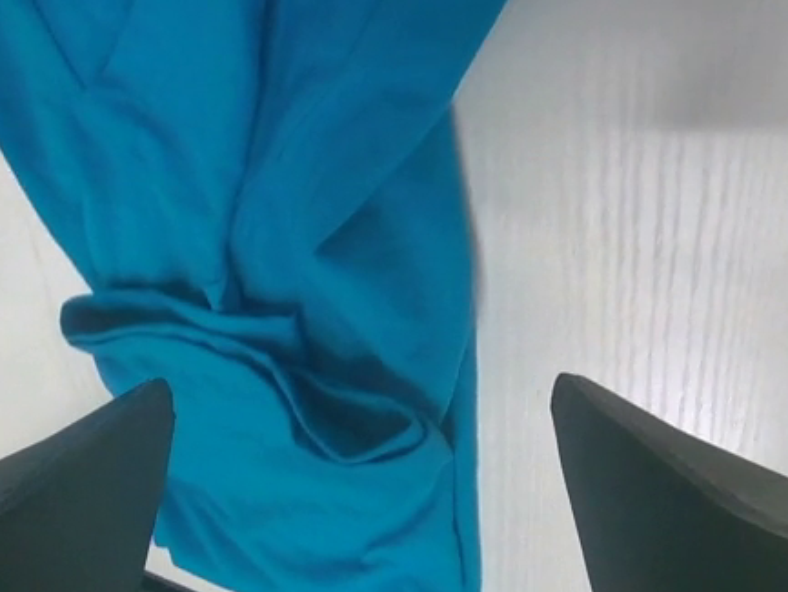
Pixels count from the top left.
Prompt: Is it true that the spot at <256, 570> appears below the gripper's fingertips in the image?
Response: yes

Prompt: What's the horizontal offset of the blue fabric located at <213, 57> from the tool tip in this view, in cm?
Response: left 4.2

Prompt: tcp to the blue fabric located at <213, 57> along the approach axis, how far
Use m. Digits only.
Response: 0.111

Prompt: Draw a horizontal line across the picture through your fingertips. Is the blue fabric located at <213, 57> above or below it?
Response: above

